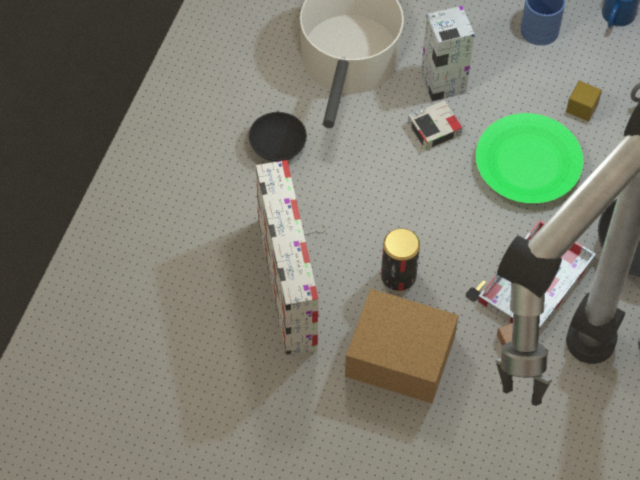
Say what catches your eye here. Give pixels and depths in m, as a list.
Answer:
- bowl (277, 136): 3.390 m
- can (400, 259): 3.122 m

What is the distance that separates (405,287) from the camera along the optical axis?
3213 millimetres

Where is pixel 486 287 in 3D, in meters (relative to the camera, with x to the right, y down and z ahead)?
(0.303, 0.086, 3.204)

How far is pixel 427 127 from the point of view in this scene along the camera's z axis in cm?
337.3

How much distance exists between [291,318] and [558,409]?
1.648 feet

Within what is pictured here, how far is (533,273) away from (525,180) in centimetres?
76.8

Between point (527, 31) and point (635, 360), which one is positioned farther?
point (527, 31)

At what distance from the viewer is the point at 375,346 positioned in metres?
3.07

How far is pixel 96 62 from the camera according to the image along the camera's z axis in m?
4.28

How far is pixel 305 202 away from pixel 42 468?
0.71 meters

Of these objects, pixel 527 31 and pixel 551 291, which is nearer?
pixel 551 291

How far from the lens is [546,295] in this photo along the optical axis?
3220 mm

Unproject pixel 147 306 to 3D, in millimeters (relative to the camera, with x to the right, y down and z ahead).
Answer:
(-314, 121, 3204)

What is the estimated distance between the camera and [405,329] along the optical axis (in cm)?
308.9

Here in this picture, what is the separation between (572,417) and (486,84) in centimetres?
72.6

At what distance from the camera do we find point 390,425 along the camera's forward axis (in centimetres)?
308.8

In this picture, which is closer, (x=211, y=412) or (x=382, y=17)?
(x=211, y=412)

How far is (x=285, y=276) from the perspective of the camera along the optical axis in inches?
118.85
